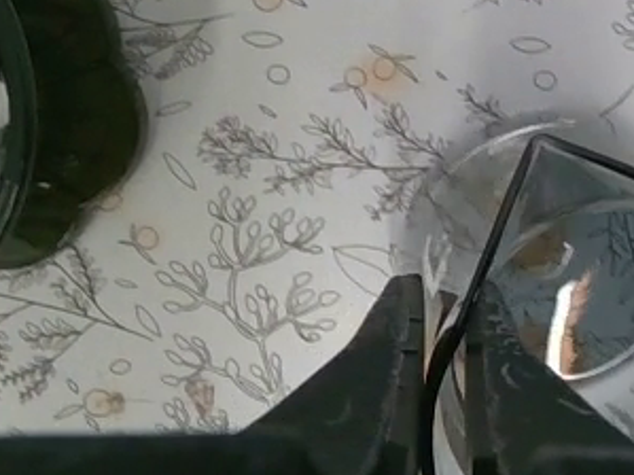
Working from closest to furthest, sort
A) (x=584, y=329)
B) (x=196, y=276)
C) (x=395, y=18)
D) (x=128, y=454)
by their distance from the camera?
(x=128, y=454) → (x=584, y=329) → (x=395, y=18) → (x=196, y=276)

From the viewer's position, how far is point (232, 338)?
26.4 centimetres

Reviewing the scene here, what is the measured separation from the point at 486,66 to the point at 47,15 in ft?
0.415

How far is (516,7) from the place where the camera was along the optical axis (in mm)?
235

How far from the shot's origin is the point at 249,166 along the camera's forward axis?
10.03 inches

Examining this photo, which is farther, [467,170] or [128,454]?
[467,170]

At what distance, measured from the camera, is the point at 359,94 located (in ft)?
0.807

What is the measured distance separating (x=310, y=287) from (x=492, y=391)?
0.559ft

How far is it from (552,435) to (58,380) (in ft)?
0.733

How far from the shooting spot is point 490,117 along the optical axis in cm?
24.1

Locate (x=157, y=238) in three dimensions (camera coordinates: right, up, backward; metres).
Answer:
(-0.047, 0.000, -0.263)

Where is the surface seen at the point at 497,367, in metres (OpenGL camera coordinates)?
(0.021, -0.015, -0.097)

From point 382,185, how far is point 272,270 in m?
0.043

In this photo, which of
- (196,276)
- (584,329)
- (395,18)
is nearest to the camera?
(584,329)

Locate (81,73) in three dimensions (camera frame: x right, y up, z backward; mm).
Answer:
(-67, 48, -250)

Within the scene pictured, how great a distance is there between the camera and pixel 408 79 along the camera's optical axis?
243mm

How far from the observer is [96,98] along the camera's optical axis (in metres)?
0.251

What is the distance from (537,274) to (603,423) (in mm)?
147

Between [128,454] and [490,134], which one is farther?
[490,134]

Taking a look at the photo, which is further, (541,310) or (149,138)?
(149,138)

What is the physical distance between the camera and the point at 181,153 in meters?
0.257

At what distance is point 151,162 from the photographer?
0.259 meters

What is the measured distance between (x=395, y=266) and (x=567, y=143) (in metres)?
0.064
